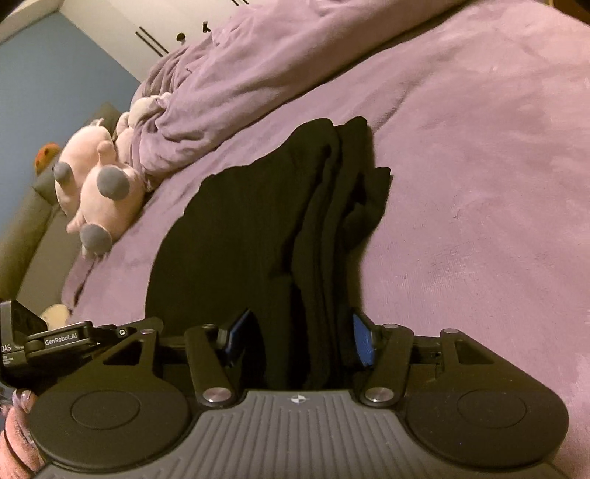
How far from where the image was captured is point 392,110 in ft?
0.795

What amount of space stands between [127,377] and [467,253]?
16.0 cm

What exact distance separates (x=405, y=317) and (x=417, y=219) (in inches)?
2.57

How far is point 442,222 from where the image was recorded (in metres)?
0.152

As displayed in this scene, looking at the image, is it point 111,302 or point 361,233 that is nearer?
point 361,233

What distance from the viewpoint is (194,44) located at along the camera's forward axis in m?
0.703

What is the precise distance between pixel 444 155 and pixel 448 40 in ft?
0.682

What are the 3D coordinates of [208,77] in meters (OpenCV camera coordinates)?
(-0.204, -0.389, 0.510)

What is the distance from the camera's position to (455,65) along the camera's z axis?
0.689 ft

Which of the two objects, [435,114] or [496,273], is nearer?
[496,273]

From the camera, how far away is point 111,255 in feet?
2.277

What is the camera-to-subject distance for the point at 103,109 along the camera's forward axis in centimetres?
140.2

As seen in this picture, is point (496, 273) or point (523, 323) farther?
point (496, 273)

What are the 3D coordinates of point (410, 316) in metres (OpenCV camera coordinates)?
(0.060, 0.036, 0.135)

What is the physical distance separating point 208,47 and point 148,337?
3.030ft

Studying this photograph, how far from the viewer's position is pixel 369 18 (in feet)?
0.975

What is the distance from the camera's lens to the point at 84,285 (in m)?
0.835

